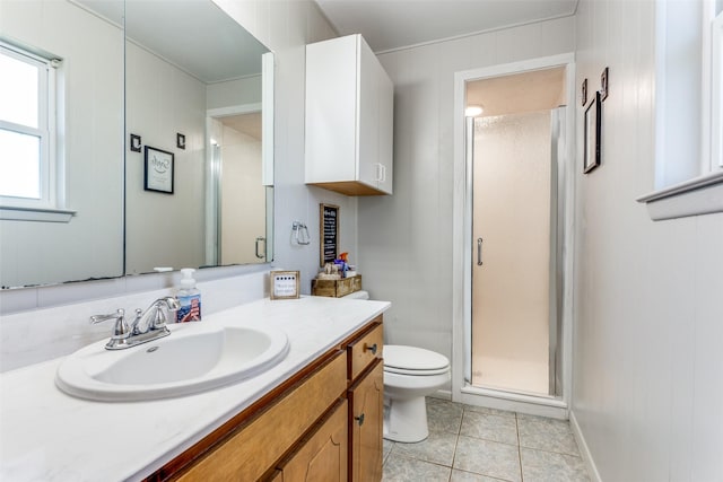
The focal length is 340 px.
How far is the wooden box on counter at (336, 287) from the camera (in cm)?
195.3
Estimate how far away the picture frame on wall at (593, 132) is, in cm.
162.2
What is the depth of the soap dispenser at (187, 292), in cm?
111.2
